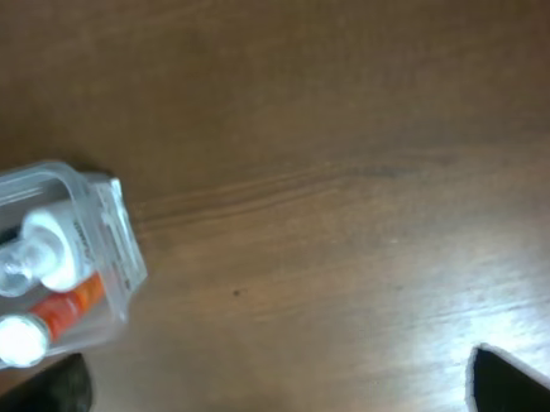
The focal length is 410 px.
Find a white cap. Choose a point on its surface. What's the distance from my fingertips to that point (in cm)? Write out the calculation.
Where the fingertips would meet: at (263, 376), depth ≈ 9.5 cm
White cap: at (19, 333), depth ≈ 25.6 cm
Forward = object depth − fingertip depth = 25.6 − 9.5 = 16.1 cm
Right of the fingertips ≈ -15.4 cm
Down from the fingertips ≈ 3.3 cm
Straight-line distance = √(forward² + right² + down²) = √(16.1² + (-15.4)² + 3.3²) = 22.5 cm
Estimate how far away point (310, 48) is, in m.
0.351
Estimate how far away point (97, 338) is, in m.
0.301
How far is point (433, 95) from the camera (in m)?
0.355
